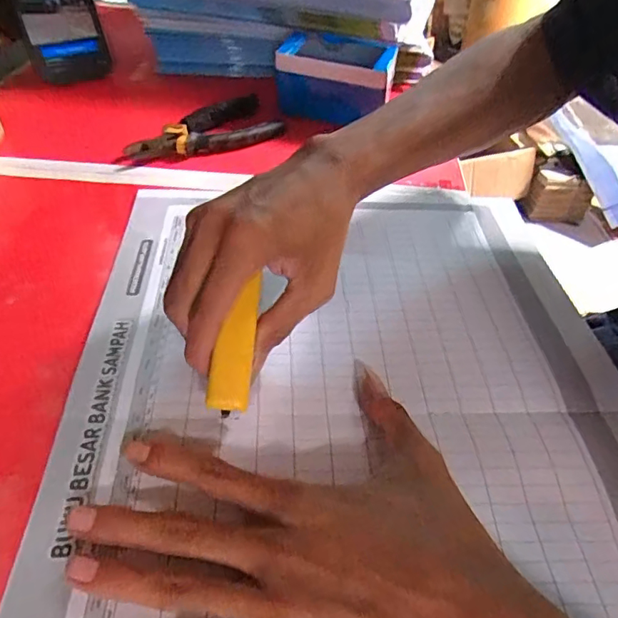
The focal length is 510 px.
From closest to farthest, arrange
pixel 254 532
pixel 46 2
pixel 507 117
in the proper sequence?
pixel 254 532 → pixel 507 117 → pixel 46 2

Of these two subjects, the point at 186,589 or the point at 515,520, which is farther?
the point at 515,520

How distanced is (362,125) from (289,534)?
0.238 m

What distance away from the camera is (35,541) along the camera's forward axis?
23.1 centimetres

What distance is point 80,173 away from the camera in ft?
1.479

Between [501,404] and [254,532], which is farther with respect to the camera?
[501,404]

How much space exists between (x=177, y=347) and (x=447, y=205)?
26.3 cm

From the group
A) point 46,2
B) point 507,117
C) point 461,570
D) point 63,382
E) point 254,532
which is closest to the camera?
point 461,570

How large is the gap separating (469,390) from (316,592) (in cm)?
15.2

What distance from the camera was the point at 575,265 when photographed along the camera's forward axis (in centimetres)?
148.6

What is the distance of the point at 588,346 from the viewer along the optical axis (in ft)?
1.121

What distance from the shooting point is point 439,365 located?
314 mm

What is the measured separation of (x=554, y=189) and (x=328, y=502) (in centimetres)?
147.9

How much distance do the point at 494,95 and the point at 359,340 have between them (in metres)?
0.193

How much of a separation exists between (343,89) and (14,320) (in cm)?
36.8

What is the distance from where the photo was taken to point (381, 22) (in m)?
0.549

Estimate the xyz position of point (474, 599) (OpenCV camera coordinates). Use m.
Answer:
(0.060, 0.106, 0.186)

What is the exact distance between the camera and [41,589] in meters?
0.218

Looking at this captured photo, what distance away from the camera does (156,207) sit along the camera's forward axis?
1.373ft

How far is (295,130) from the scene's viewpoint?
516 mm

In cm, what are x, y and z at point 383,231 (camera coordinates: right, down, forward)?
(5.9, -6.1, 40.3)

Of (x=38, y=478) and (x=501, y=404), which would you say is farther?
(x=501, y=404)

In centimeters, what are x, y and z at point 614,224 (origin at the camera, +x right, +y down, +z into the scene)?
(87.0, -24.1, 144.4)
